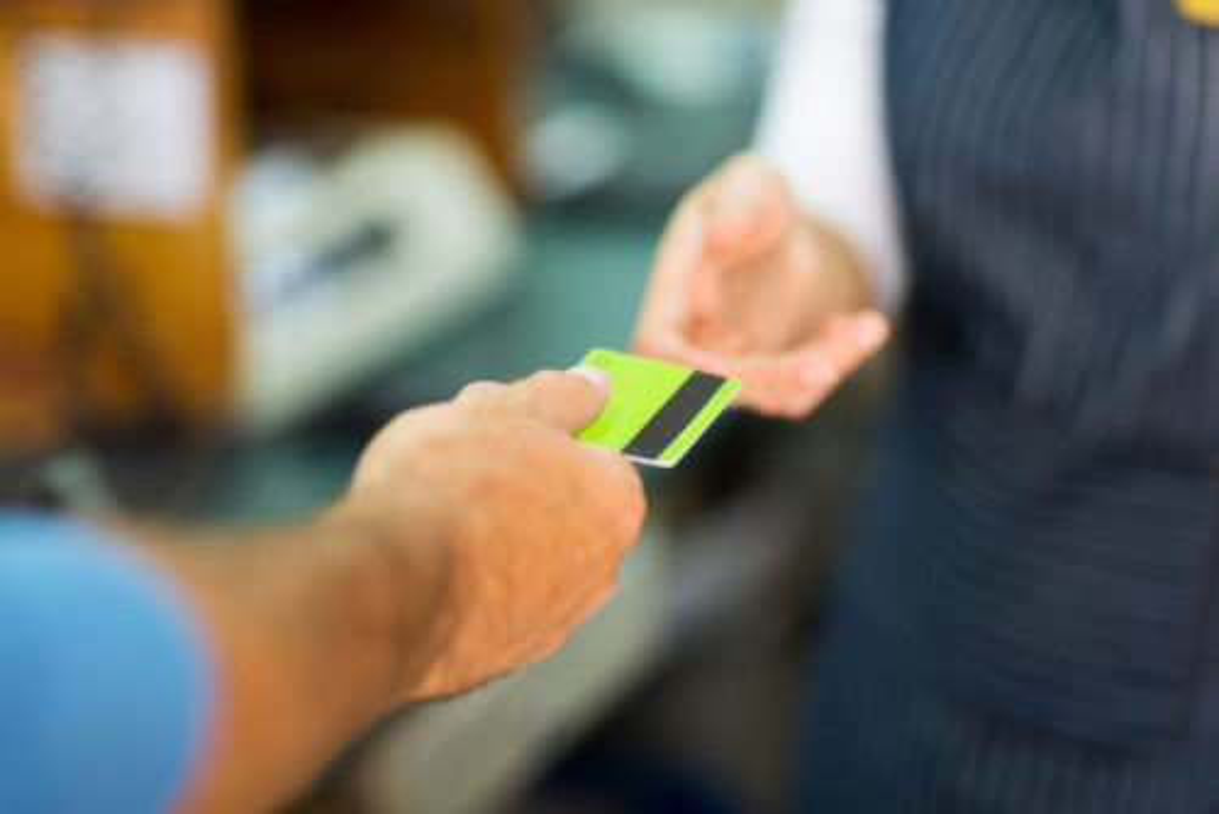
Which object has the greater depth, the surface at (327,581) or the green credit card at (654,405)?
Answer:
The green credit card at (654,405).
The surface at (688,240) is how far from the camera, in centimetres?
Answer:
Approximately 92.7 cm.
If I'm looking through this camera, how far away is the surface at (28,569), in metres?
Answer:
About 0.615 m.
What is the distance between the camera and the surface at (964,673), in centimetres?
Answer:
It's about 114.4 cm away.
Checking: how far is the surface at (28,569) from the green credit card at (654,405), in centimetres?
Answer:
About 25.9 cm.
